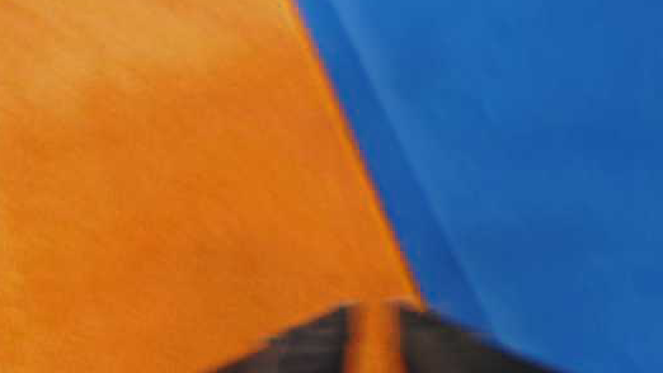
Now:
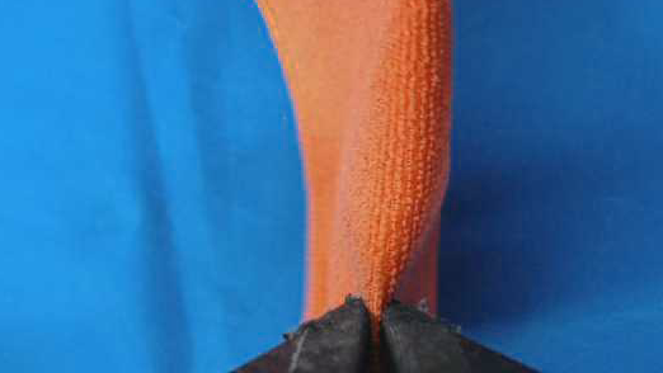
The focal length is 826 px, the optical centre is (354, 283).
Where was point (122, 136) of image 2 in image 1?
out of view
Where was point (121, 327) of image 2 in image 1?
out of view
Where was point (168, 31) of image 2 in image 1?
out of view
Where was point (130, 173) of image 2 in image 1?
out of view
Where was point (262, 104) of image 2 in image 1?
out of view
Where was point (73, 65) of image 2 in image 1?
out of view
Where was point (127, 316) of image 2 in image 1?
out of view
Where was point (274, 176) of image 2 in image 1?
out of view
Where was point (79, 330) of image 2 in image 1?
out of view
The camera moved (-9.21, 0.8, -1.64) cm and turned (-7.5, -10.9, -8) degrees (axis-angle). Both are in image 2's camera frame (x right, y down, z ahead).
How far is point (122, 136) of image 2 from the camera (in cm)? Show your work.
Same point in image 1: out of view, so can't triangulate
Estimated depth ≈ 36.7 cm
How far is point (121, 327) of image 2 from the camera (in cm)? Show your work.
Same point in image 1: out of view, so can't triangulate
Estimated depth ≈ 34.1 cm
